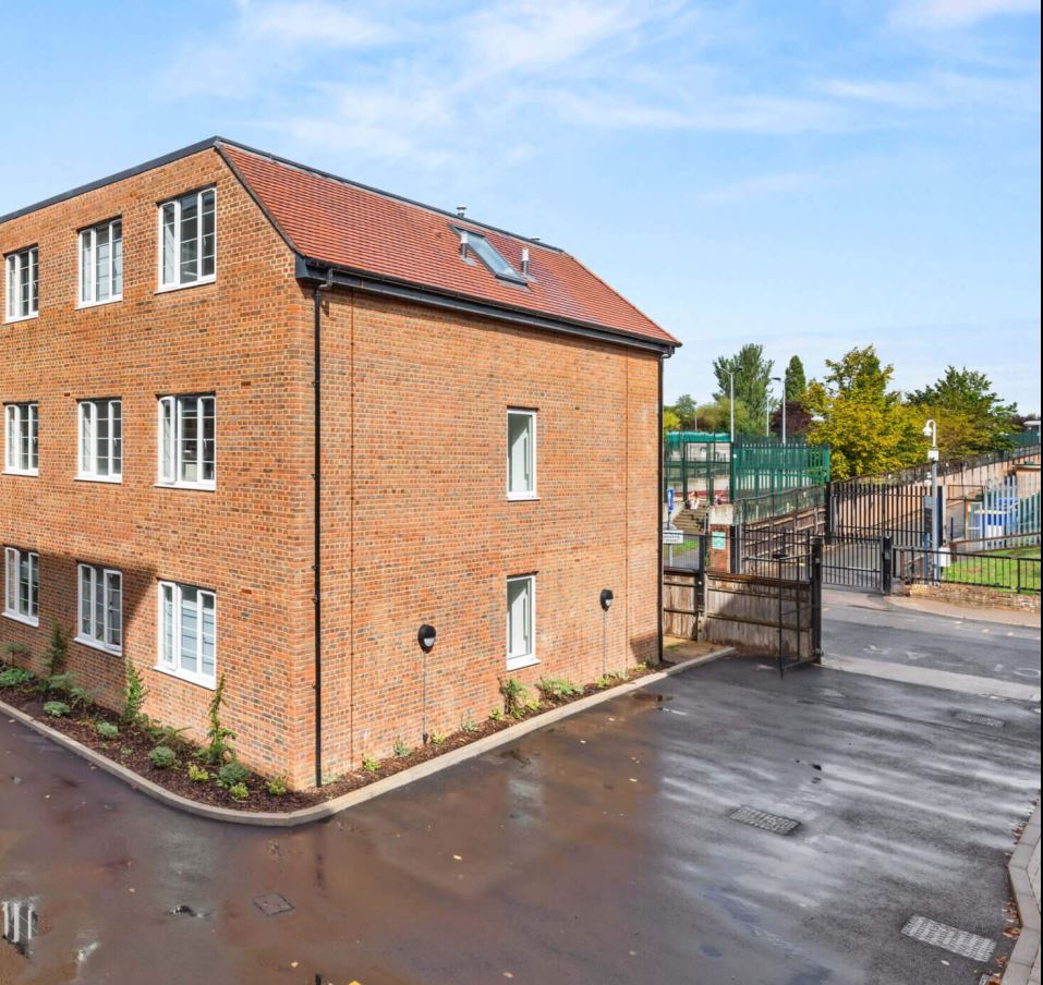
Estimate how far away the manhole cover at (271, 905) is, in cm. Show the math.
Endpoints: (258, 908), (289, 901)
Actual size ≈ 30.6 cm
Apparent size = sqrt((289 - 258)^2 + (908 - 901)^2) = 32 px
Focal length ≈ 850 px
Depth = focal length * actual size / apparent size = 850 * 30.6 / 32 = 812.8 cm
